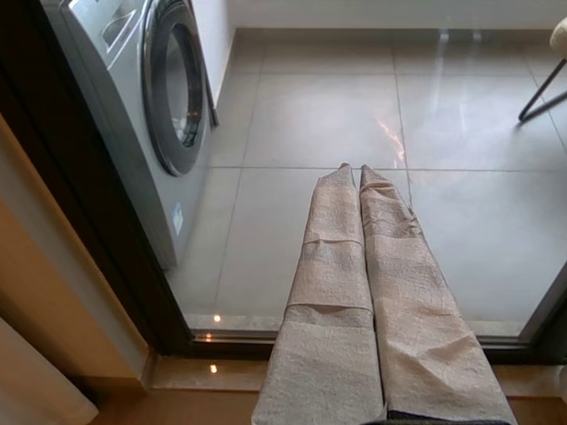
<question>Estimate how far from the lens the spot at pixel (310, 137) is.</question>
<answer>About 180.1 centimetres.</answer>
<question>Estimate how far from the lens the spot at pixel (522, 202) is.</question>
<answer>About 153.4 centimetres.</answer>
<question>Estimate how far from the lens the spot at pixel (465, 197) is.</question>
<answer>About 156.5 centimetres.</answer>
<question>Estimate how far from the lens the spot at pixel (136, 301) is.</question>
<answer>About 108.2 centimetres.</answer>
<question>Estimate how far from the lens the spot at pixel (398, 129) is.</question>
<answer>About 179.7 centimetres.</answer>
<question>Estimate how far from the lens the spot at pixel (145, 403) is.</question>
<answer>About 122.4 centimetres.</answer>
